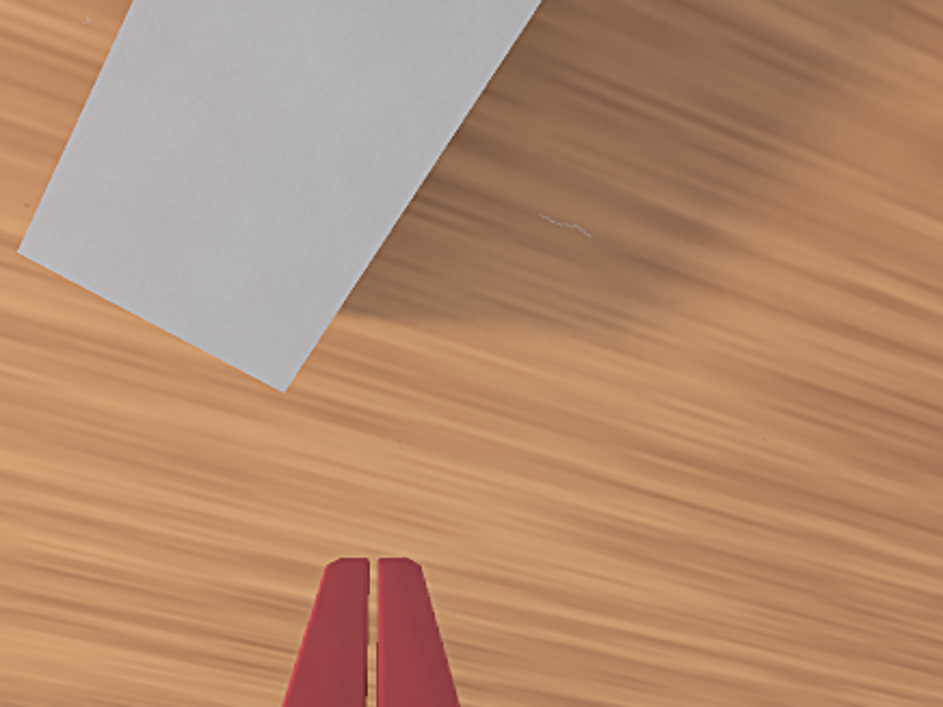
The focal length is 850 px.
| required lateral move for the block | Left |
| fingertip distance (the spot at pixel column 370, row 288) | 0.12 metres |
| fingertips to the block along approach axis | 0.08 metres |
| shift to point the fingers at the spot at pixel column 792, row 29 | 0.09 metres to the right and 0.05 metres up |
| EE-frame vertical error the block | 0.05 metres up |
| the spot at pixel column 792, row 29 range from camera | 0.19 metres |
